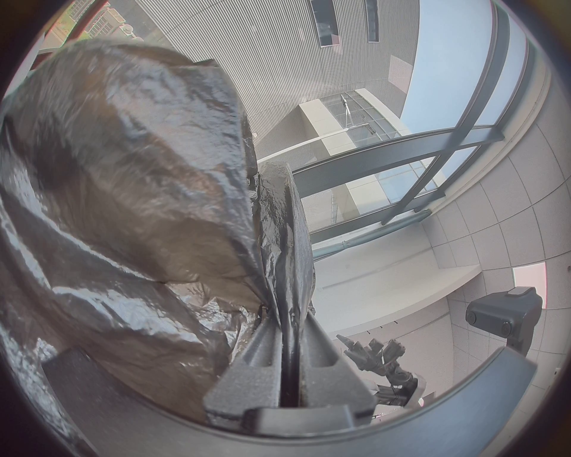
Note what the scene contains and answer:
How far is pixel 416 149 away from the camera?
75.9cm

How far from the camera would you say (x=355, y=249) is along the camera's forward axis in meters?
2.86

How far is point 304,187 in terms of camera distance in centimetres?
89.5

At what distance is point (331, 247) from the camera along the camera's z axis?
2822 millimetres

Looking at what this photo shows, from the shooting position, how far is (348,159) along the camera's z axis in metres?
0.86

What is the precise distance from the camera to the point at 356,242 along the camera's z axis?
2.75m

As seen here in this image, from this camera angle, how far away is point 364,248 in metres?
2.83
